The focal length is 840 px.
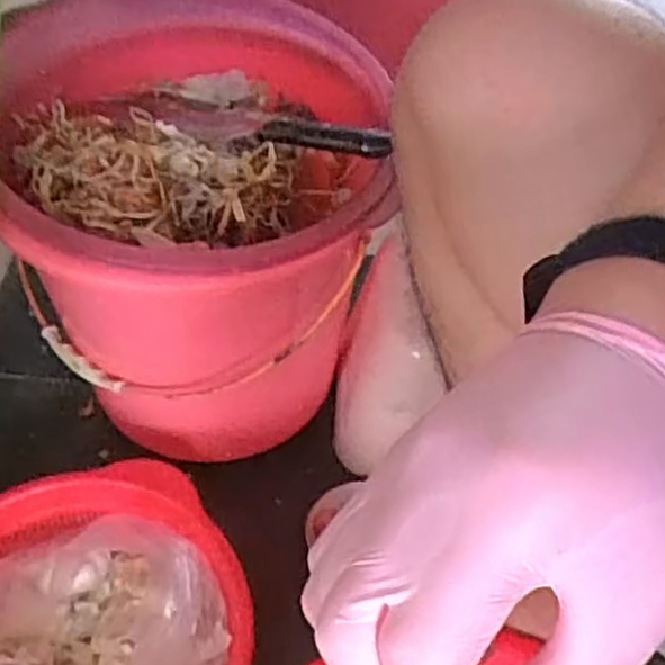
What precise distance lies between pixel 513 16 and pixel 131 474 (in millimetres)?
473

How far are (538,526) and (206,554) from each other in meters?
0.50

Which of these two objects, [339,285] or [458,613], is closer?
[458,613]

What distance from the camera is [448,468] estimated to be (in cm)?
19.9

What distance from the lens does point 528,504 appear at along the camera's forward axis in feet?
0.64

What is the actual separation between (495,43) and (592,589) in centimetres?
28.1

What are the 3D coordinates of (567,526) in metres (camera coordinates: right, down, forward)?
(0.054, 0.045, 0.195)

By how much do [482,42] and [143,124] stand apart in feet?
1.03

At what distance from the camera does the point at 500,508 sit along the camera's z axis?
19.3cm

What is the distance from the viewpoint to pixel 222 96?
2.608 ft

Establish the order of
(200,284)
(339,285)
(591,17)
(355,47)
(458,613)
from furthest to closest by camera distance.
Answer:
(355,47) > (339,285) > (200,284) > (591,17) > (458,613)

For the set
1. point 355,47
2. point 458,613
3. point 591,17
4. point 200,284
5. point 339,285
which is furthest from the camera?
point 355,47

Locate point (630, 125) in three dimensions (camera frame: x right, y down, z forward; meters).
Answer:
(0.138, -0.096, 0.384)

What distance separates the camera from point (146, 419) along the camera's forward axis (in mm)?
757

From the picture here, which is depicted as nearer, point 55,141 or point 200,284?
point 200,284

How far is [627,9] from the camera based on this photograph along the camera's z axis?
408mm

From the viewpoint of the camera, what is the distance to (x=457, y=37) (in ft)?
1.30

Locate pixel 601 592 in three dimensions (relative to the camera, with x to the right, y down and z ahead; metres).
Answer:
(0.064, 0.062, 0.201)

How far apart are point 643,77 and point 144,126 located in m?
0.38

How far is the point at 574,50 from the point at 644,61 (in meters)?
0.03

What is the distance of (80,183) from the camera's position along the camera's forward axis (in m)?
0.60

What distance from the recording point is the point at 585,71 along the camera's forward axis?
391 mm

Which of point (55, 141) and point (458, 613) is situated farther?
point (55, 141)
